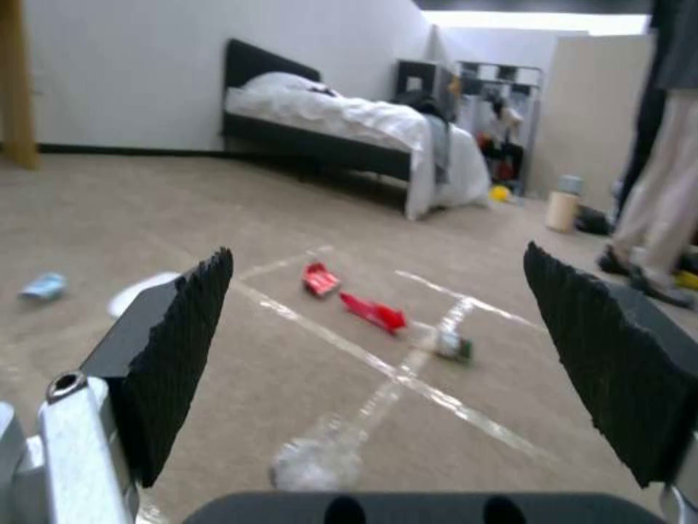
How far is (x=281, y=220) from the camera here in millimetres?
1837

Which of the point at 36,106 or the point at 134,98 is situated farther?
the point at 134,98

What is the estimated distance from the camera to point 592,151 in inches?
198.99

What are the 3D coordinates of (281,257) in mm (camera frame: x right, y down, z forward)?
(-268, -14, 1381)

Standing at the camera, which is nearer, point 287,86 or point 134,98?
point 134,98

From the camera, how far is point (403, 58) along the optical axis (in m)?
6.152

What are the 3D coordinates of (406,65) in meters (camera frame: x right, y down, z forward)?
(0.963, -2.499, 5.991)

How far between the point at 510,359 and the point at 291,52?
12.069 feet

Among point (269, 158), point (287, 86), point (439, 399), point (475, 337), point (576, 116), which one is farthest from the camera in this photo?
point (576, 116)

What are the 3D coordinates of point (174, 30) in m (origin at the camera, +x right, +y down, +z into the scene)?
(-1.397, -1.386, 2.808)

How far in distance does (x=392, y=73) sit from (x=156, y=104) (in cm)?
410.0

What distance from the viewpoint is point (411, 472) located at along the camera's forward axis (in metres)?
0.601

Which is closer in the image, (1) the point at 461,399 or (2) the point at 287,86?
(1) the point at 461,399

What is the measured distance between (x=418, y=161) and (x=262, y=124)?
1.487 meters

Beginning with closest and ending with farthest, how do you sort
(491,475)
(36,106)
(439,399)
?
1. (491,475)
2. (439,399)
3. (36,106)

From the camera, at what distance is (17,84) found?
5.935 feet

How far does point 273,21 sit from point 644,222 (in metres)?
3.400

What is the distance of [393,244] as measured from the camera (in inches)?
71.12

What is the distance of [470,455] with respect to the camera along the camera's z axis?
0.656 meters

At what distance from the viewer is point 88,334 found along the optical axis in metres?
0.780

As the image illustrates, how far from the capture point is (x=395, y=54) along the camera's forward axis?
591.2cm

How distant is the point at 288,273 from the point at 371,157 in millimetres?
1497

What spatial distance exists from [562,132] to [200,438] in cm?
599.7
